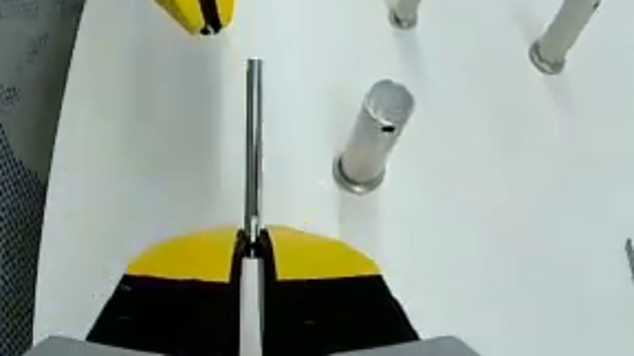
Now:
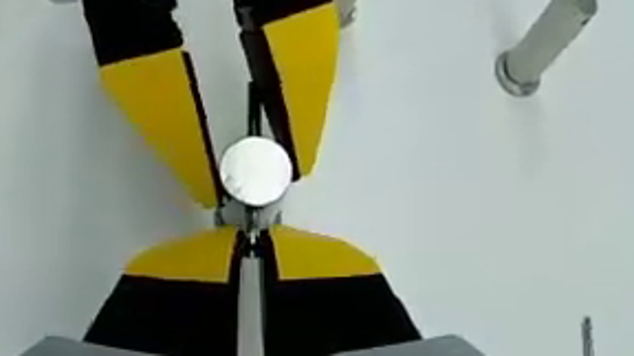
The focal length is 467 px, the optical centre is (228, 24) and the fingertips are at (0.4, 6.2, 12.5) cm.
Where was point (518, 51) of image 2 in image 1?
[546, 38]
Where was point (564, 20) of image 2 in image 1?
[580, 8]
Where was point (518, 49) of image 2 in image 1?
[546, 37]
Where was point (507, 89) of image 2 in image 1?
[540, 68]
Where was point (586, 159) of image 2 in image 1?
[609, 120]
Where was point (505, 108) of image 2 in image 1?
[538, 85]
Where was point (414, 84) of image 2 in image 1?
[467, 70]
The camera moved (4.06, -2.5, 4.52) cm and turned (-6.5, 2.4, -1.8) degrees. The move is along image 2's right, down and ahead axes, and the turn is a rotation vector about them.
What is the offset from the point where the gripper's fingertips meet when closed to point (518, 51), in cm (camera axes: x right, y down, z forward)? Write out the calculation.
Same point in image 1: (546, 38)
Lens distortion: large, but it has little effect on this depth
With the camera's turn undone = (546, 38) rotated by (6.5, -2.4, 1.8) degrees = (519, -5)
Parallax in y = -5 − 51 = -56 px
Pixels from centre = -5 − 24 = -29 px
Depth = (focal length × move down − pixels from centre × move ahead) / parallax = (467 × (-2.5) − (-29) × 4.52) / (-56) = (-1167.5 − (-131.08)) / (-56) = -1036.42 / (-56) = 18.5 cm
Right of the camera ≈ 13.3 cm
Down from the camera ≈ 1.3 cm
From the fingertips = (right, down, depth) − fingertips = (13.3, 1.3, 18.5) − (0.4, 6.2, 12.5) = (12.9, -4.9, 6.0) cm
If I closed now, would that point be between the fingertips? no
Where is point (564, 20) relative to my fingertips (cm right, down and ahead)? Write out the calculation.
Same point in image 1: (580, 8)
Lens distortion: large, but it has little effect on this depth
With the camera's turn undone = (580, 8) rotated by (6.5, -2.4, 1.8) degrees = (554, -34)
Parallax in y = -34 − 20 = -54 px
Pixels from centre = -34 − 24 = -58 px
Depth = (focal length × move down − pixels from centre × move ahead) / parallax = (467 × (-2.5) − (-58) × 4.52) / (-54) = (-1167.5 − (-262.16)) / (-54) = -905.34 / (-54) = 16.8 cm
Right of the camera ≈ 14.9 cm
Down from the camera ≈ -0.1 cm
From the fingertips = (right, down, depth) − fingertips = (14.9, -0.1, 16.8) − (0.4, 6.2, 12.5) = (14.5, -6.3, 4.3) cm
If I closed now, would that point be between the fingertips? no
